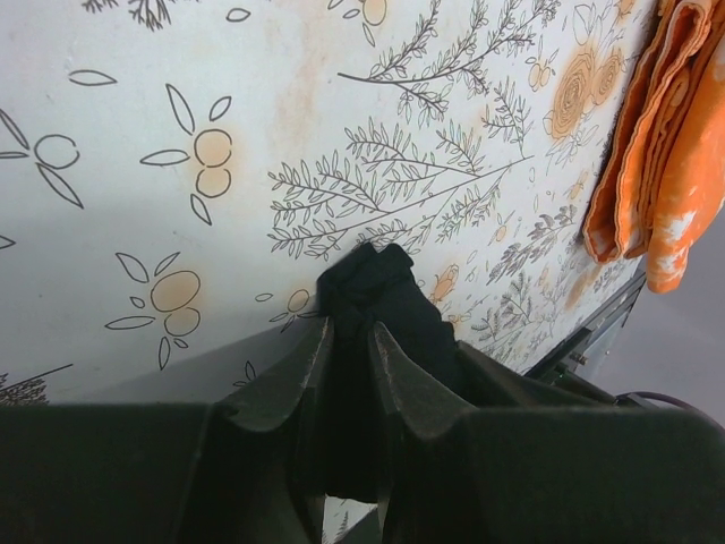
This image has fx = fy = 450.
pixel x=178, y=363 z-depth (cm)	12.2
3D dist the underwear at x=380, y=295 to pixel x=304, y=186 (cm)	5.1
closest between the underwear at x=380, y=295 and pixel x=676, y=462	pixel x=676, y=462
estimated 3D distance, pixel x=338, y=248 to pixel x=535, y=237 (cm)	16.7
